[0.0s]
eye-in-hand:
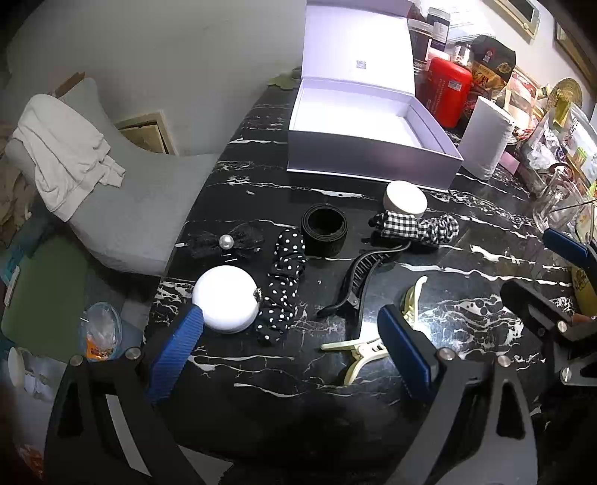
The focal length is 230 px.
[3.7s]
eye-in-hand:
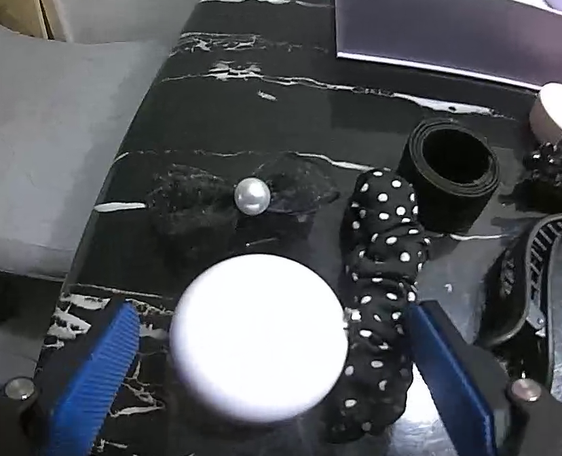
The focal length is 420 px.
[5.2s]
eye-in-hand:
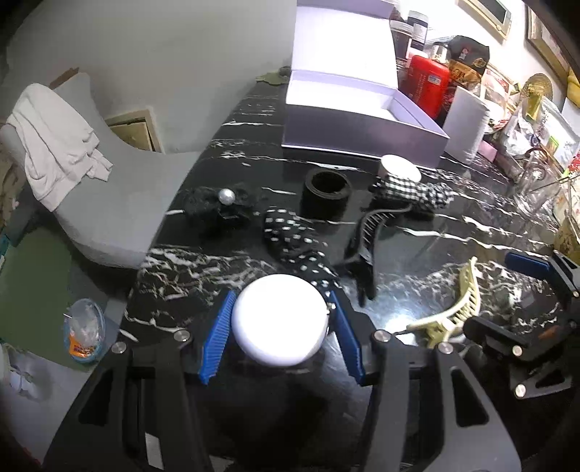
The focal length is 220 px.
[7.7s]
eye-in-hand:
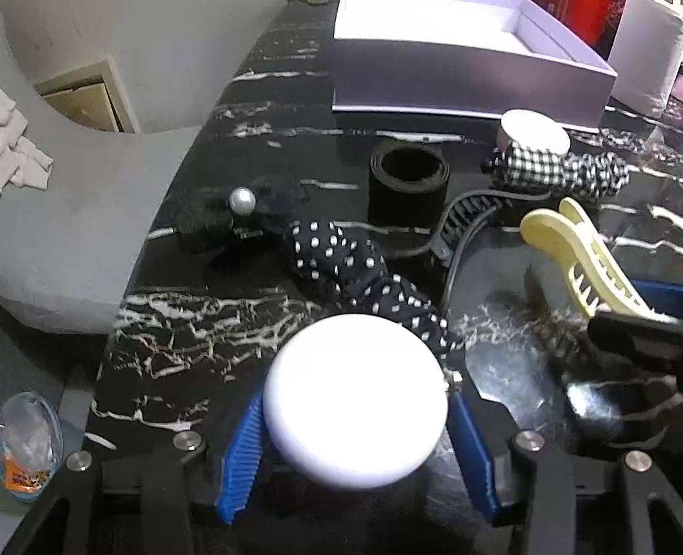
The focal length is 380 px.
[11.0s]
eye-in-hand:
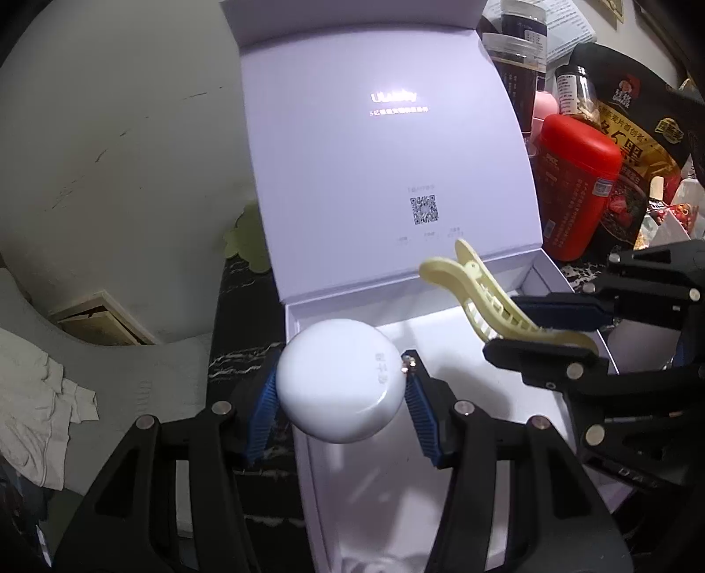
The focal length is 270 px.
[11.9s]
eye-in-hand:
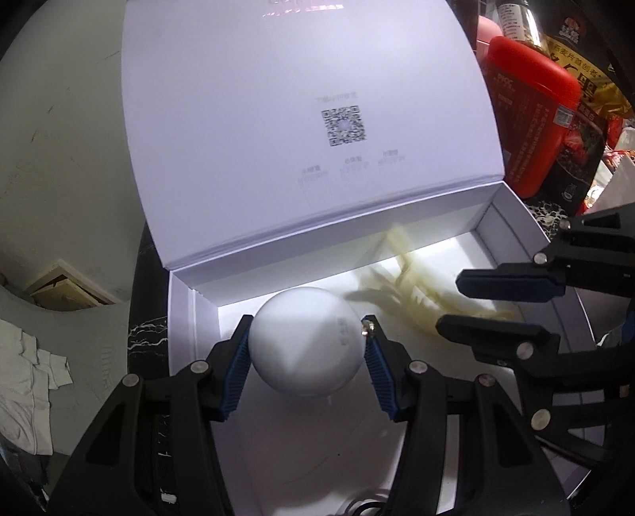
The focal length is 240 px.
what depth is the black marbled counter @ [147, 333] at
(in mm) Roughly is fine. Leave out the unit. 162
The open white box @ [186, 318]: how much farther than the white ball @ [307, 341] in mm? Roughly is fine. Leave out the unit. 31
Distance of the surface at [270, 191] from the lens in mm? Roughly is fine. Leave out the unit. 111
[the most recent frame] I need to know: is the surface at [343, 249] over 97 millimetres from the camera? yep
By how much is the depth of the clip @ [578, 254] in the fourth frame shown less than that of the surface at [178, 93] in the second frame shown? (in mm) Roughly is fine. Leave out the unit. 72
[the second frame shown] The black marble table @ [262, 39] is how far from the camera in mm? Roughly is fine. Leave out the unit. 237
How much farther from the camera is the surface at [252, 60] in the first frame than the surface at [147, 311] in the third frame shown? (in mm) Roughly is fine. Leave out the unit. 381
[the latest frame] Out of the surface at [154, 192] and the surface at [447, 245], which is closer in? surface at [154, 192]
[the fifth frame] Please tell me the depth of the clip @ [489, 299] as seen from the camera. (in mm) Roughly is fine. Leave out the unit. 116
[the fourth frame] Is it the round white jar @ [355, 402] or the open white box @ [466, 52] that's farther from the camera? open white box
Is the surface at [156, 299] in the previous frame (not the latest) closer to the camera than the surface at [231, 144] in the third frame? nope
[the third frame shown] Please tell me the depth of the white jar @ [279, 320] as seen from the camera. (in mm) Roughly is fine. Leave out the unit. 87
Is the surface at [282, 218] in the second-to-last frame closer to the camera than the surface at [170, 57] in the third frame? yep
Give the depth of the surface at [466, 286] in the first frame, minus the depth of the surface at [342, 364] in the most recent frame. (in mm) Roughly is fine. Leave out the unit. 99
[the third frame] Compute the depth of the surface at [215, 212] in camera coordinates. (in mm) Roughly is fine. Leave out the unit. 155
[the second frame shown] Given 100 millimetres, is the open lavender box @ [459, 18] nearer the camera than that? nope
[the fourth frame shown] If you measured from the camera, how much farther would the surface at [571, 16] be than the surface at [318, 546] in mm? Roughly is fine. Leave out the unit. 229
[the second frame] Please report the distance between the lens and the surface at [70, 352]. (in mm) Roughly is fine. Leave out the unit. 83
